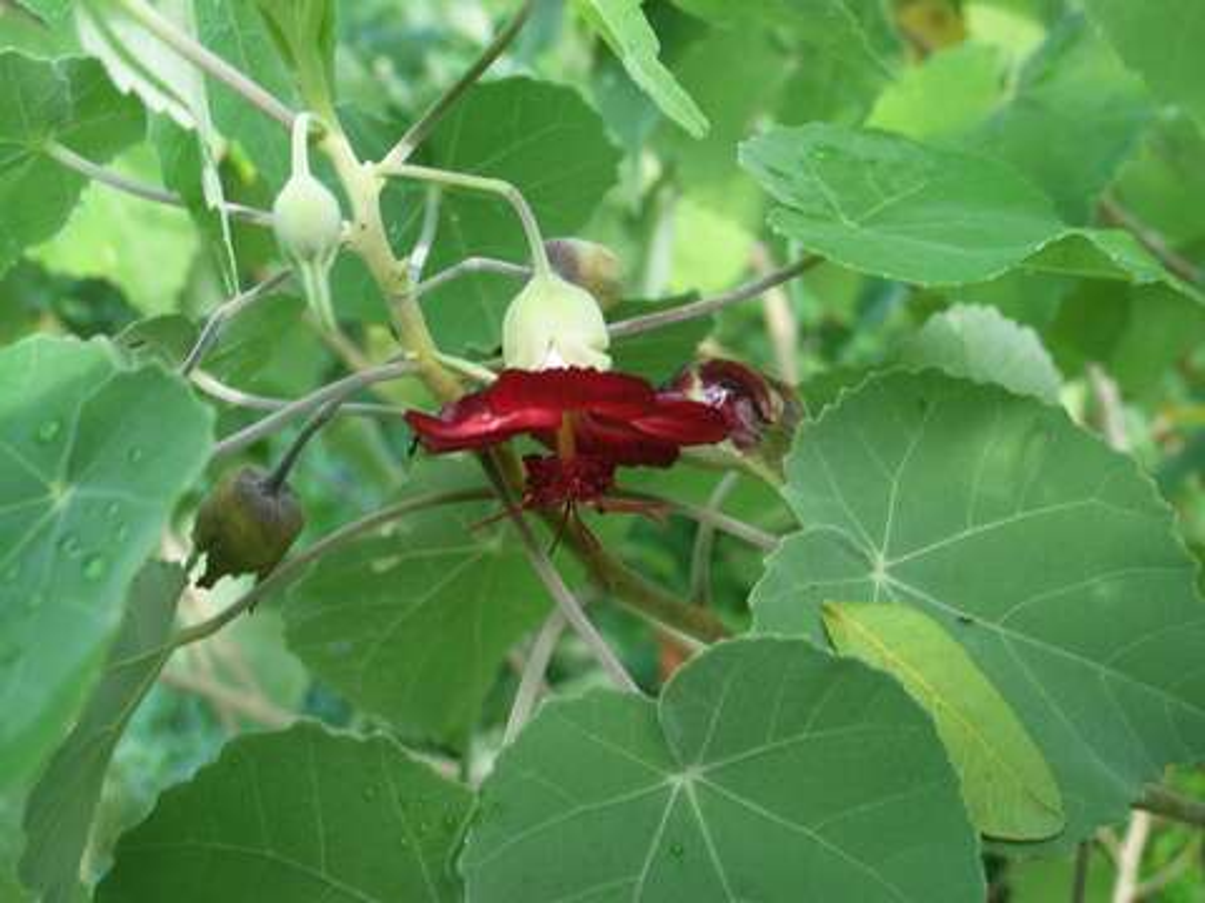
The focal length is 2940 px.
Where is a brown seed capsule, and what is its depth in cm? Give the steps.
Pixel: (247, 525)
Edges: (202, 585), (284, 485)
Apparent span = √((284 - 202)² + (585 - 485)²) = 129 px
Real span ≈ 2.1 cm
Depth = focal length · real span / apparent span = 2940 · 2.1 / 129 = 47.9 cm
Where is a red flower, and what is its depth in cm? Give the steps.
Pixel: (573, 427)
Edges: (410, 425), (726, 430)
Apparent span = √((726 - 410)² + (430 - 425)²) = 316 px
Real span ≈ 4.8 cm
Depth = focal length · real span / apparent span = 2940 · 4.8 / 316 = 44.7 cm
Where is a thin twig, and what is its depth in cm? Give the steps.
Pixel: (317, 553)
Edges: (171, 640), (488, 490)
Apparent span = √((488 - 171)² + (640 - 490)²) = 351 px
Real span ≈ 5.8 cm
Depth = focal length · real span / apparent span = 2940 · 5.8 / 351 = 48.6 cm
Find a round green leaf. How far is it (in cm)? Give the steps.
Pixel: (485, 224)
Edges: (428, 317), (568, 89)
Apparent span = √((568 - 428)² + (317 - 89)²) = 268 px
Real span ≈ 5.0 cm
Depth = focal length · real span / apparent span = 2940 · 5.0 / 268 = 54.9 cm
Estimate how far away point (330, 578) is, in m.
0.55
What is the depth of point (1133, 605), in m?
0.47
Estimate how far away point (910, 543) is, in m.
0.48
